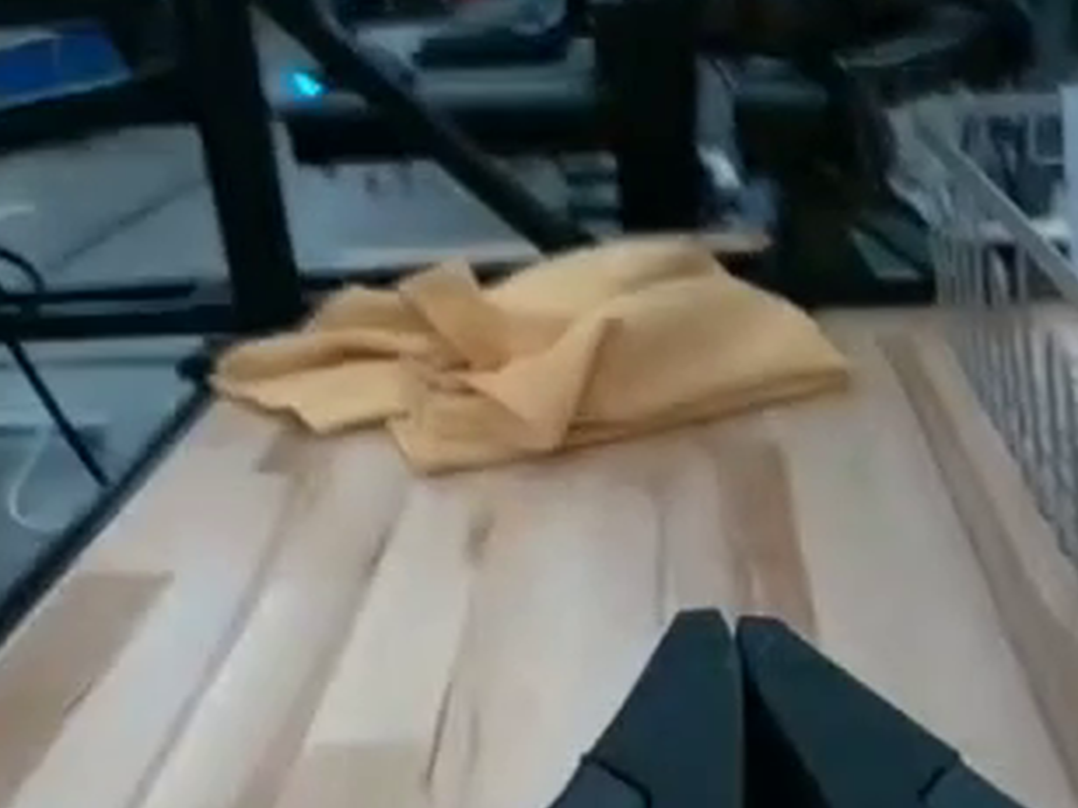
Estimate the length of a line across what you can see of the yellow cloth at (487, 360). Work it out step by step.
Real size ~ 30.3 cm
Opposite edges: (259, 406), (780, 302)
Size in pixels = sqrt((780 - 259)**2 + (406 - 302)**2) = 531 px
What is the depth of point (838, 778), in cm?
7.2
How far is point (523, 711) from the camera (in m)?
0.399
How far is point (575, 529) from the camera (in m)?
0.511
